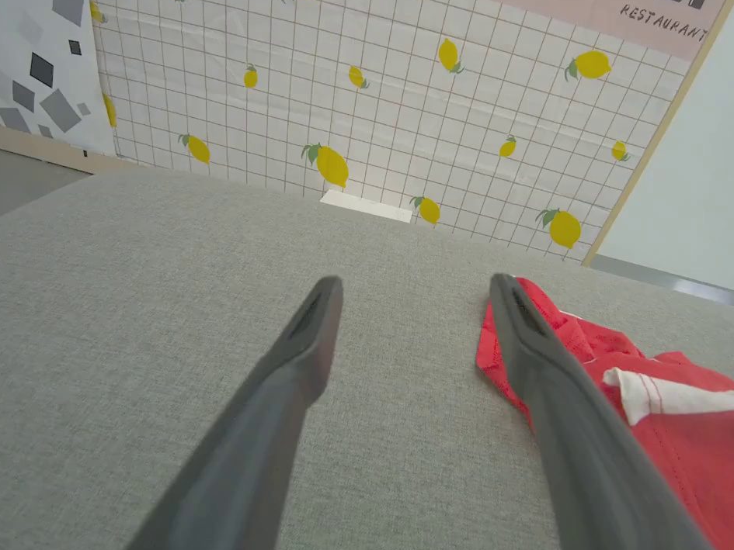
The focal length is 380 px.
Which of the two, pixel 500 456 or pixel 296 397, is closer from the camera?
pixel 296 397

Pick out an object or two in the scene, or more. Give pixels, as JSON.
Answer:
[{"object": "garment", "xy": [715, 444]}]

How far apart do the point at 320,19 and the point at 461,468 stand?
0.828m

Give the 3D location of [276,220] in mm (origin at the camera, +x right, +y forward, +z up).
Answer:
(-89, 379, 54)

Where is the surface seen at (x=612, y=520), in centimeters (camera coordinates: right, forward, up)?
(3.4, 5.0, -3.4)

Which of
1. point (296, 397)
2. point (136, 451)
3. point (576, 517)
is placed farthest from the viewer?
point (136, 451)

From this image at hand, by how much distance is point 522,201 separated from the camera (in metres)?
0.861

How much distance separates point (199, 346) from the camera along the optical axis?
0.243m

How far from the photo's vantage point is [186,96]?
0.890m

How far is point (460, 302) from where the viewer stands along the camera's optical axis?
1.020ft

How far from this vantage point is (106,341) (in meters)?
0.237

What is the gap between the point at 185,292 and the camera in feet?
0.916

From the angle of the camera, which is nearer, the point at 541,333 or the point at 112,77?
the point at 541,333

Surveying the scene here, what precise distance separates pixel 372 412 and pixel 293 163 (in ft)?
2.666

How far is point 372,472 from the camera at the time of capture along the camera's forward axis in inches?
7.65

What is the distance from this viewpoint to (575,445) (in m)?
0.061

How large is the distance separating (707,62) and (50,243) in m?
1.206

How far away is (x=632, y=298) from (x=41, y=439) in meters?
0.476
